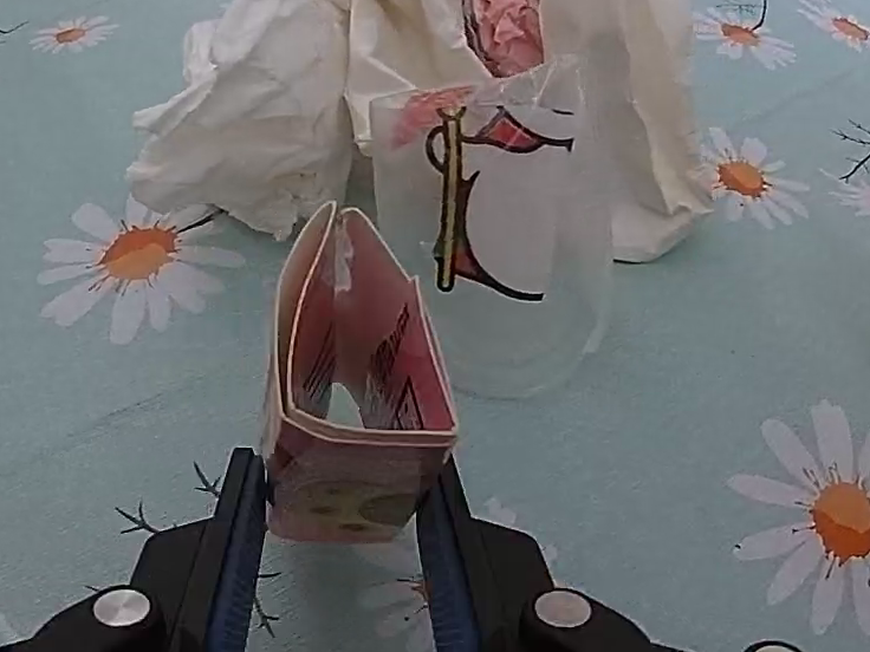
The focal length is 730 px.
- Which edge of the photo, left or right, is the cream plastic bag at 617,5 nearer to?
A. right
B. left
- A.
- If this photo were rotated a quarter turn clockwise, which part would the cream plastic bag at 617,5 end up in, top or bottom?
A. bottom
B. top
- A.
